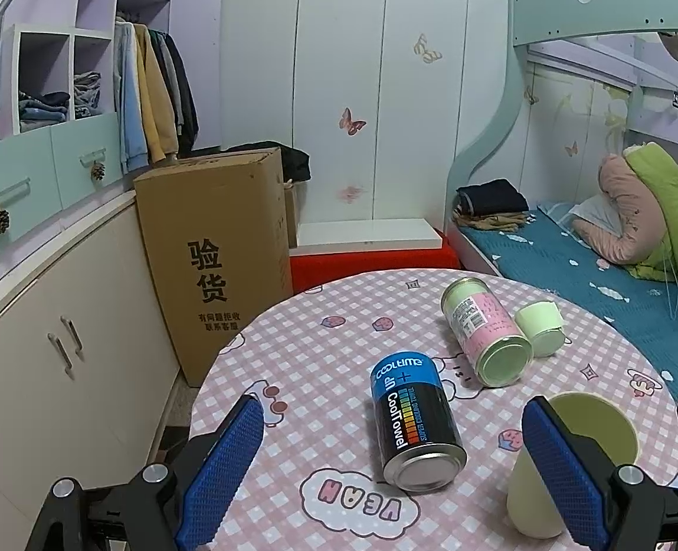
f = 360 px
the spot at pixel (152, 282) vs the spot at pixel (422, 3) farther: The spot at pixel (422, 3).
range to the spot at pixel (371, 39): 5 ft.
the spot at pixel (216, 332) camera distance: 4 ft.
camera-to-spot at pixel (223, 50) distance: 5 ft.
sensor-to-spot at pixel (516, 156) distance: 6 ft.
distance camera to the spot at pixel (625, 88): 5 ft.
